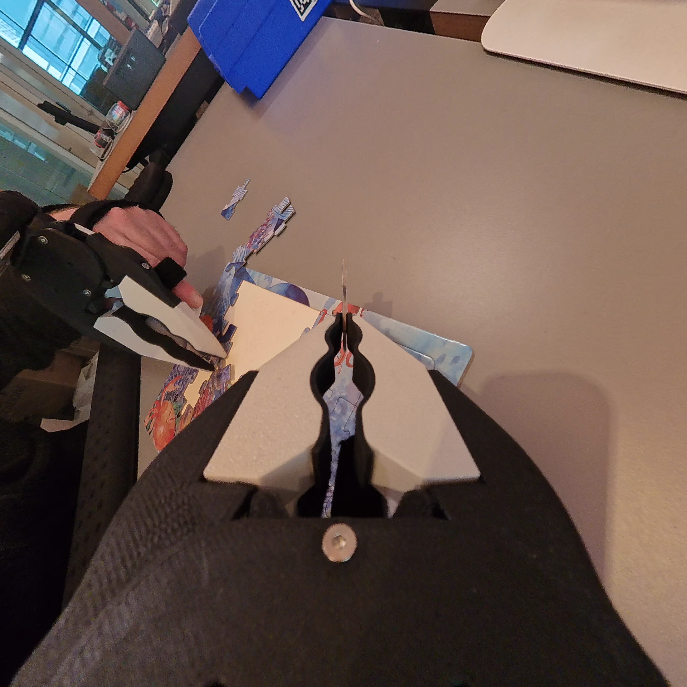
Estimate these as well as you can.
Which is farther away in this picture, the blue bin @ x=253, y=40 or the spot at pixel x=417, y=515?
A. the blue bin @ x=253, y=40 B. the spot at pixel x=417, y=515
A
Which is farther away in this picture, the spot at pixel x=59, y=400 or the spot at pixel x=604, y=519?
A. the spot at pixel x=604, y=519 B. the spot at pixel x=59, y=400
B
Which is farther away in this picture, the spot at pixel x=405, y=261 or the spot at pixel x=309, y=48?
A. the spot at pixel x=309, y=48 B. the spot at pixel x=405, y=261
A
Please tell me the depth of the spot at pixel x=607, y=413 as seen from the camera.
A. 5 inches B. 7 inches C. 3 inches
A
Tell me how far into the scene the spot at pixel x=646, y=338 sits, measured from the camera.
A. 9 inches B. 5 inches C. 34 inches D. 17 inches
B
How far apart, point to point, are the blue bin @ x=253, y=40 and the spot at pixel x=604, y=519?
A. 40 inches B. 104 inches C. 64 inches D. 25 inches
D
